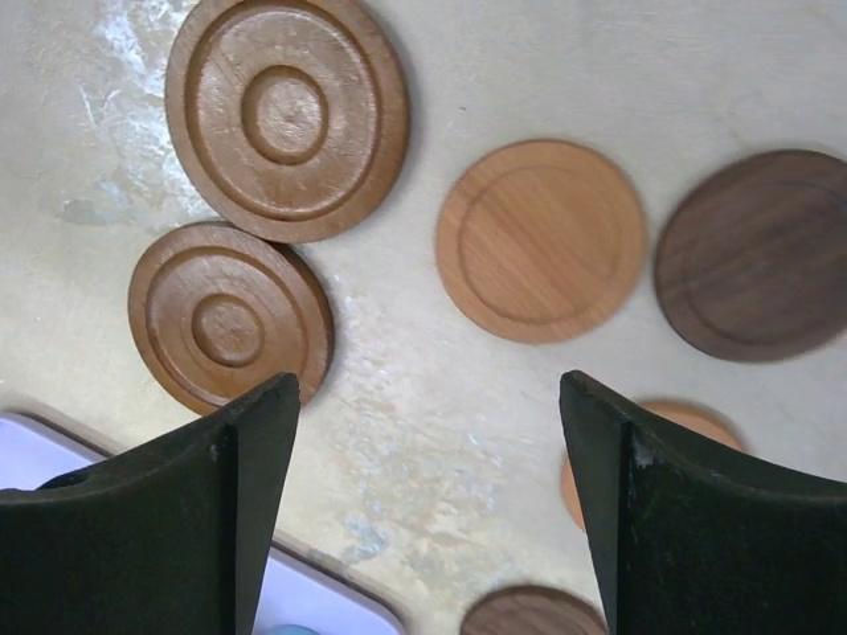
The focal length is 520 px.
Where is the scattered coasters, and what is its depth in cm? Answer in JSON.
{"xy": [540, 240], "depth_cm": 22.7}
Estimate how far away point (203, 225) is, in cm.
24.7
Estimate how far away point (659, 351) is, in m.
0.240
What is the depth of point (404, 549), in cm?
30.6
